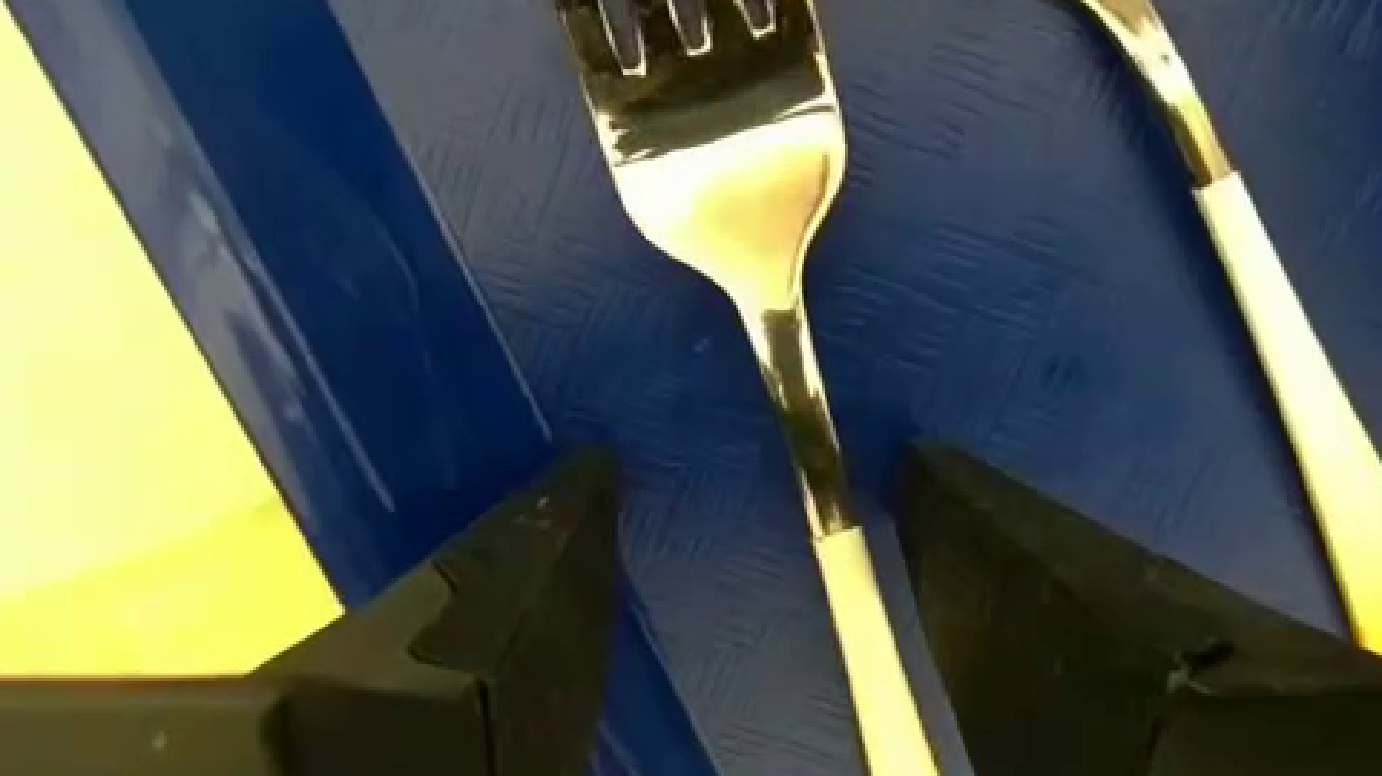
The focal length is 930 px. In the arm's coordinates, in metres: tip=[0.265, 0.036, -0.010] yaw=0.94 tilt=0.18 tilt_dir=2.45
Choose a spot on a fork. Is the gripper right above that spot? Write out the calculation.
Fork: at (728, 173)
Where the gripper would land: (762, 483)
Offset right in the picture ≈ -0.004 m
Offset up in the picture ≈ 0.036 m
Picture right, in the arm's axes = (cos(yaw), sin(yaw)) = (cos(0.94), sin(0.94)) = (0.590, 0.808)
Picture up, in the arm's axes = (-sin(yaw), cos(yaw)) = (-0.808, 0.590)
Move = offset right × picture right + offset up × picture up = -0.004 × (0.590, 0.808) + 0.036 × (-0.808, 0.590) = (-0.031, 0.018) m
Goal = tip + move = (0.265, 0.036) + (-0.031, 0.018) = (0.234, 0.054) m
Distance to move = √((-0.031)² + 0.018²) = 0.036 m
Lined up (within 0.02 m)? 0.036 ≥ 0.02, so no
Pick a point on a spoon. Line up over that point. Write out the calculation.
Spoon: at (1130, 33)
Where the gripper would land: (762, 483)
Offset right in the picture ≈ 0.038 m
Offset up in the picture ≈ 0.051 m
Picture right, in the arm's axes = (cos(yaw), sin(yaw)) = (cos(0.94), sin(0.94)) = (0.590, 0.808)
Picture up, in the arm's axes = (-sin(yaw), cos(yaw)) = (-0.808, 0.590)
Move = offset right × picture right + offset up × picture up = 0.038 × (0.590, 0.808) + 0.051 × (-0.808, 0.590) = (-0.019, 0.061) m
Goal = tip + move = (0.265, 0.036) + (-0.019, 0.061) = (0.246, 0.097) m
Distance to move = √((-0.019)² + 0.061²) = 0.064 m
Lined up already (within 0.02 m)? 0.064 ≥ 0.02, so no
